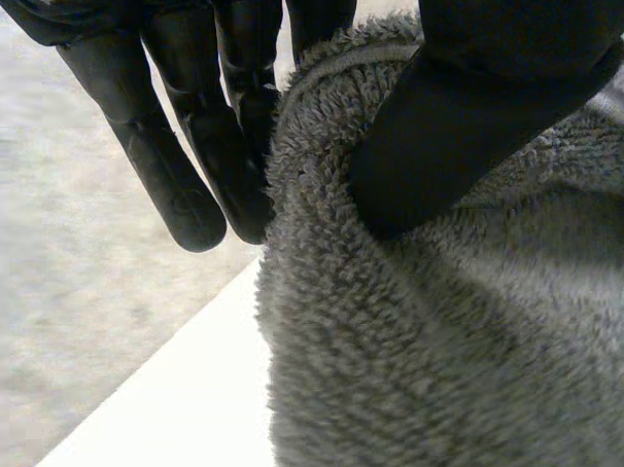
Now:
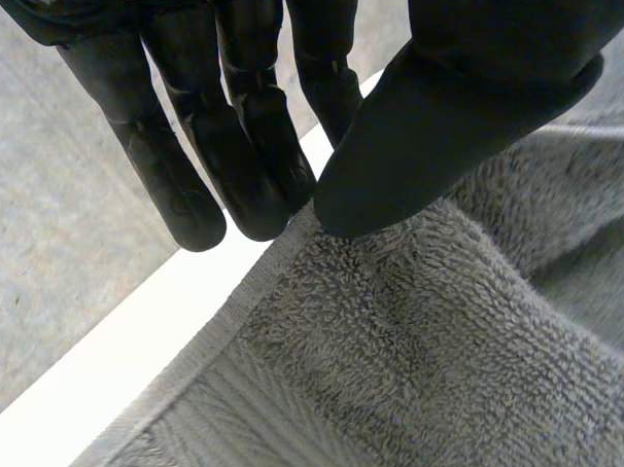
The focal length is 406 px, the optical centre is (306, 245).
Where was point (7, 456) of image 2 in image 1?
out of view
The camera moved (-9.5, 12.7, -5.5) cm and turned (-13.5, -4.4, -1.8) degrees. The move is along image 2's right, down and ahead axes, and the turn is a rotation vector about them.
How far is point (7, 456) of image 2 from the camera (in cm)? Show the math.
Same point in image 1: out of view, so can't triangulate
Estimated depth ≈ 43.1 cm
